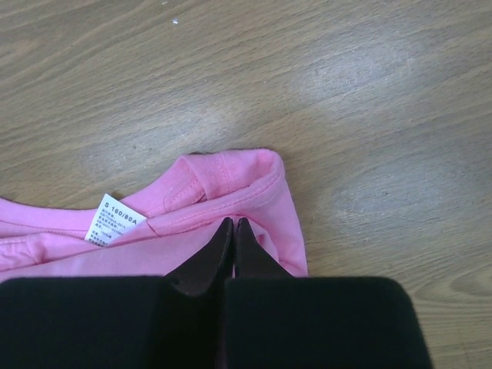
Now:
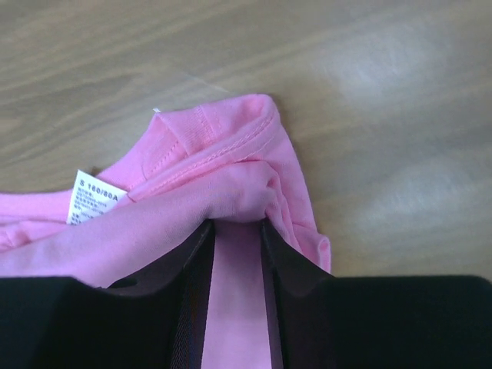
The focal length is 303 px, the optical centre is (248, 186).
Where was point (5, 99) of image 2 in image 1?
[22, 20]
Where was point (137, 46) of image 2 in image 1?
out of view
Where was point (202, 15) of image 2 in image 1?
out of view
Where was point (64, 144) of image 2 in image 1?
[82, 63]
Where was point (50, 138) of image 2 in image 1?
[67, 58]
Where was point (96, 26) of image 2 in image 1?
out of view
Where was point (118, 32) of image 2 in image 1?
out of view
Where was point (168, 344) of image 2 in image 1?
on the gripper
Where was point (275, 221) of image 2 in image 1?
moved
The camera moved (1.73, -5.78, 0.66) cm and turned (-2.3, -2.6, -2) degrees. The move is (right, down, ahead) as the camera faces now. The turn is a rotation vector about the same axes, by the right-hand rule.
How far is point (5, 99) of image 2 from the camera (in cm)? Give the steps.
Match in image 1: (22, 20)
Lens distortion: small
Corrected for the turn = (22, 20) rotated by (2.3, 2.6, 2) degrees = (44, 2)
Shift in y = 2 - 99 = -97 px
Pixels from centre = 2 - 186 = -184 px
Depth = (focal length * move down - pixels from centre * move ahead) / shift = (303 * (-5.78) - (-184) * 0.66) / (-97) = (-1751.34 - (-121.44)) / (-97) = -1629.9 / (-97) = 16.8 cm
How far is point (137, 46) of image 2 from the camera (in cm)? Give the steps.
Match in image 1: out of view, so can't triangulate
Depth by eye ~ 14.6 cm
